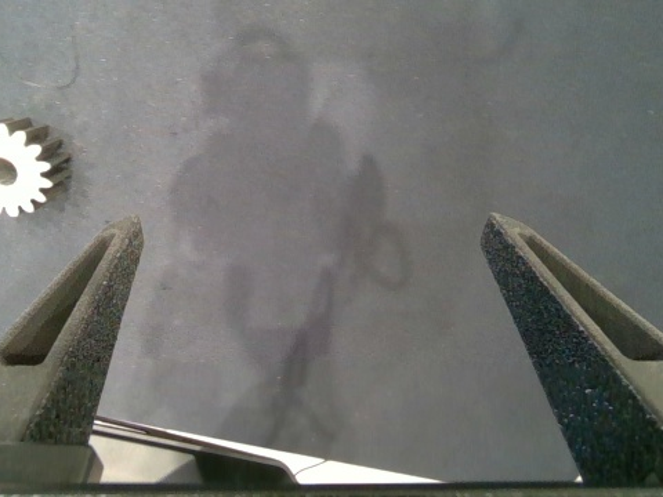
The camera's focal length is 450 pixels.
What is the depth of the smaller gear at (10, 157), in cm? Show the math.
Actual size ≈ 4.6 cm
Endpoints: (2, 120), (21, 207)
Apparent size = √((21 - 2)² + (207 - 120)²) = 89 px
Depth = focal length · actual size / apparent size = 450 · 4.6 / 89 = 23.3 cm
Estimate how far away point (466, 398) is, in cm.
34.7
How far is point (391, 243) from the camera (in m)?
0.29
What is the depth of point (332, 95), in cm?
25.9
